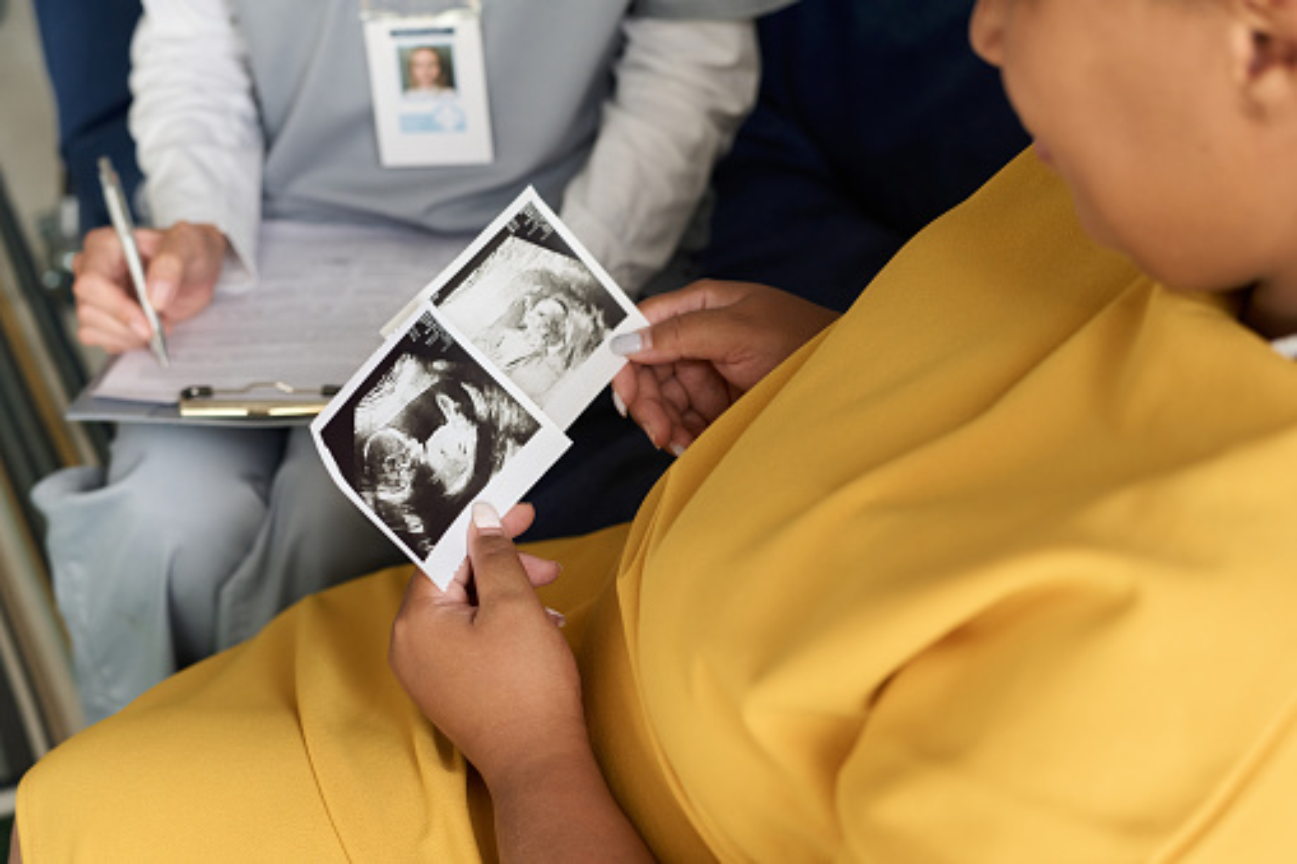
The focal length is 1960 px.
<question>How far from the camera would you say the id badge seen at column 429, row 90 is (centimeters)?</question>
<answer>126</answer>
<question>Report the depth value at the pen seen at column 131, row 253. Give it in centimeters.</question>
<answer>114</answer>
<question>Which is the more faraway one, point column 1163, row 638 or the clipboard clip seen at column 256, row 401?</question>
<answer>clipboard clip seen at column 256, row 401</answer>
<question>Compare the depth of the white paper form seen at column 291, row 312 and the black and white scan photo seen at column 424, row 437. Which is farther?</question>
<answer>white paper form</answer>
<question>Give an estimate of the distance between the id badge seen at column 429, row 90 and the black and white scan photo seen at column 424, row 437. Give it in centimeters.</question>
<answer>36</answer>
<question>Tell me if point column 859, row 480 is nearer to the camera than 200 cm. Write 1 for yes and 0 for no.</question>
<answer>1</answer>
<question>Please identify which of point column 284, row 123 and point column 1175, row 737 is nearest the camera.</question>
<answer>point column 1175, row 737</answer>
